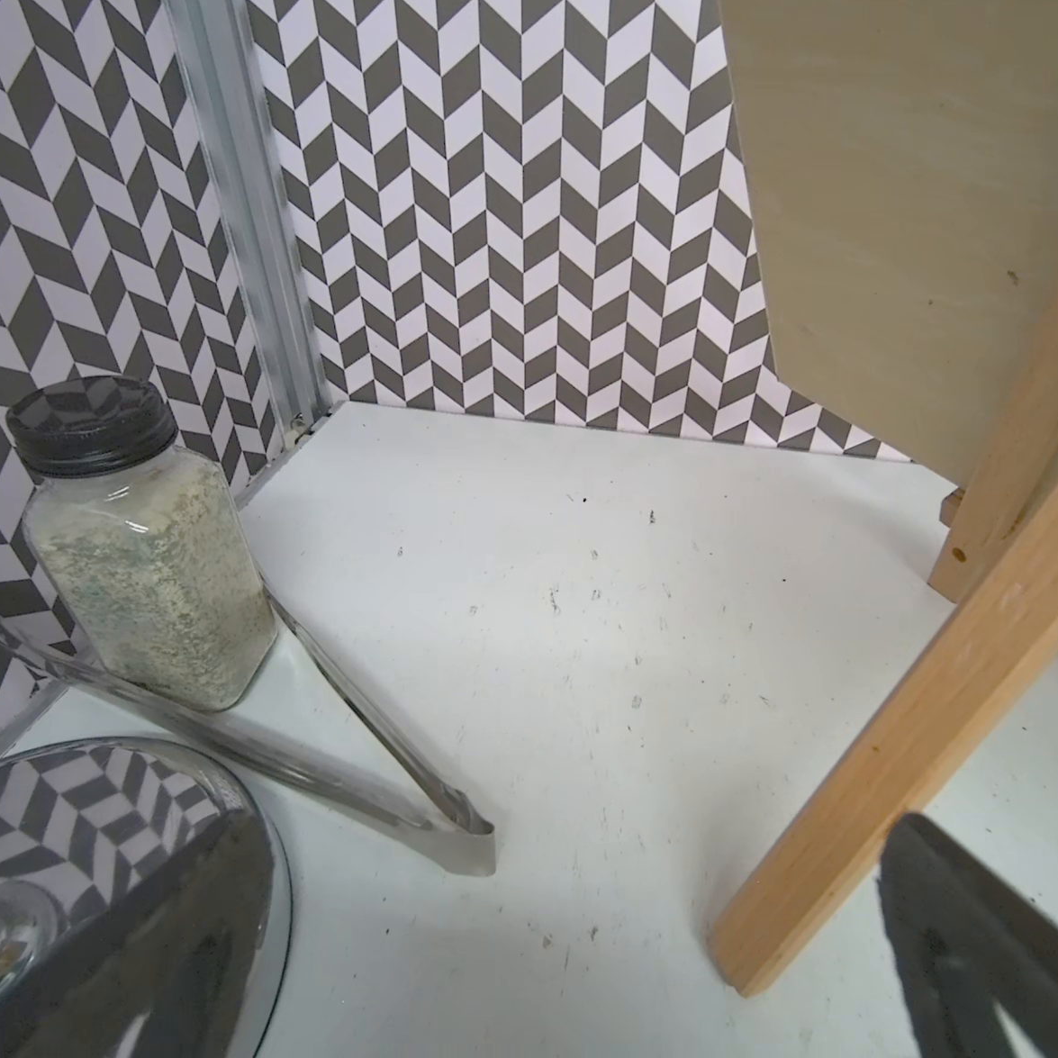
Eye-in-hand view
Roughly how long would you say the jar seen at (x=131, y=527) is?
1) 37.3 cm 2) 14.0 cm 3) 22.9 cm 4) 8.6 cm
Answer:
2
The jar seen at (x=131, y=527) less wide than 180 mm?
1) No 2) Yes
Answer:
2
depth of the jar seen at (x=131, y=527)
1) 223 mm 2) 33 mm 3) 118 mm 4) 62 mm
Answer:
1
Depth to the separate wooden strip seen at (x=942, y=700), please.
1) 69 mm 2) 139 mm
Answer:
2
